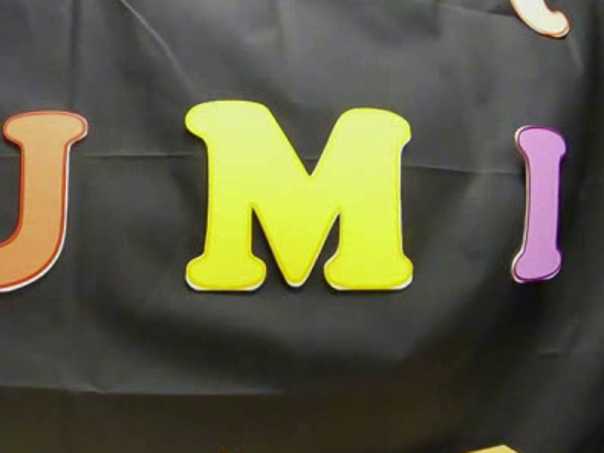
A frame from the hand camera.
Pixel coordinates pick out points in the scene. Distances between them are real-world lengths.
**The spot at pixel <465, 107> to the spot at pixel <360, 349>, how far?**
0.504 m

**Which is the far one, the spot at pixel <465, 107> or the spot at pixel <126, 340>?**
The spot at pixel <465, 107>

**how far the spot at pixel <239, 61> from the spot at pixel <11, 121>**
0.363 m

**How far from the camera would you say the spot at pixel <159, 138> is?**
0.678 m

**Is the spot at pixel <11, 121> further away from the camera than the spot at pixel <360, 349>? (yes/no)**
No

